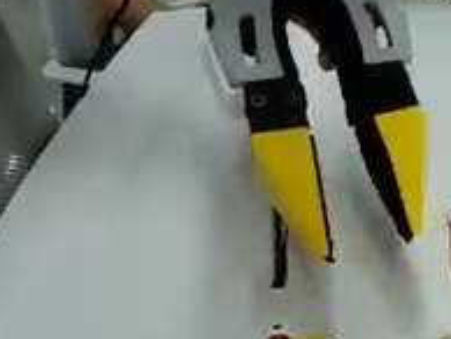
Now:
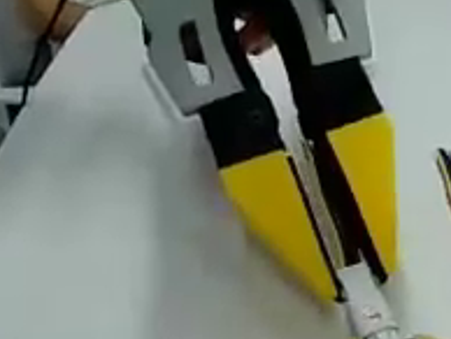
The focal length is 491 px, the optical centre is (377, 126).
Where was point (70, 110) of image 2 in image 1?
[129, 102]
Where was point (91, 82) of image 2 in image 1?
[152, 81]
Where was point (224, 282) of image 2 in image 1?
[244, 290]
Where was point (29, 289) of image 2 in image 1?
[69, 267]
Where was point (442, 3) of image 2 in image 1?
out of view
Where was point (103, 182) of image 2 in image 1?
[150, 182]
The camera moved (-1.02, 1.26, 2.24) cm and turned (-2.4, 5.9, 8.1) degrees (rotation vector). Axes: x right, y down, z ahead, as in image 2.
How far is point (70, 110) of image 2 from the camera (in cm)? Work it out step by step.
Same point in image 1: (129, 102)
Lens distortion: too large to triangulate
Depth by eye ≈ 29.5 cm
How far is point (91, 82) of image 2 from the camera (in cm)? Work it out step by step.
Same point in image 1: (152, 81)
Lens distortion: too large to triangulate
Depth by eye ≈ 33.1 cm
